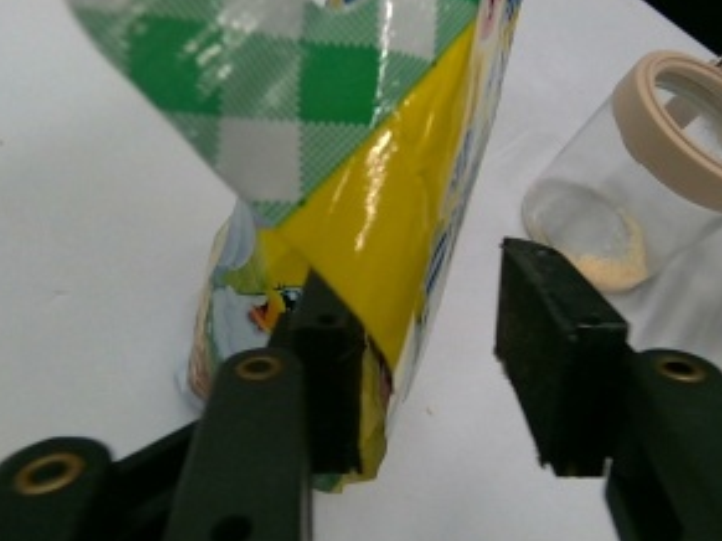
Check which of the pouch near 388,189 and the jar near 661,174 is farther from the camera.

The jar.

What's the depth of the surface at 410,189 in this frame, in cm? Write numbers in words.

Eight centimetres.

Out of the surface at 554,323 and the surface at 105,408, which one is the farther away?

The surface at 105,408.

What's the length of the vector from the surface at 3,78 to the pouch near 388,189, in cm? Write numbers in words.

Twenty-four centimetres.

